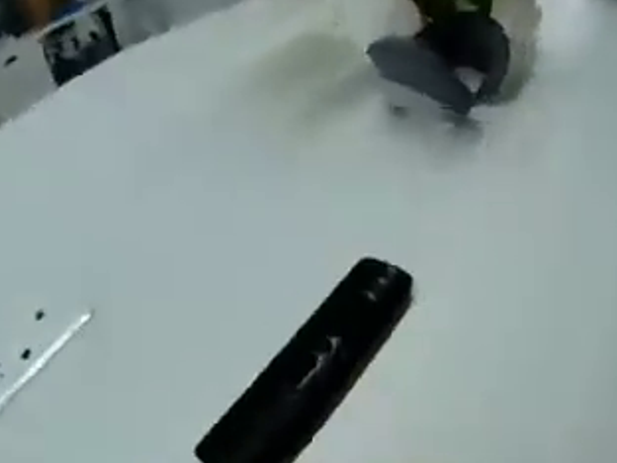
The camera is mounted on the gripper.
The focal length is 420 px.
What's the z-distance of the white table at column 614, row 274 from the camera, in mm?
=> I'd say 225 millimeters.
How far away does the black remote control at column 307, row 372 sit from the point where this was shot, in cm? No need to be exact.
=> The camera is 20 centimeters from the black remote control at column 307, row 372.
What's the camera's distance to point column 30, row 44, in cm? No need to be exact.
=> It's roughly 171 centimeters from the lens.
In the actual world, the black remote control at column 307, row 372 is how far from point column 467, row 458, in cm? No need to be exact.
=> My estimate is 9 centimeters.
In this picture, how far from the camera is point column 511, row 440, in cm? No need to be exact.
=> 16 centimeters.
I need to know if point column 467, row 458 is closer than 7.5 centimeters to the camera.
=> Nope
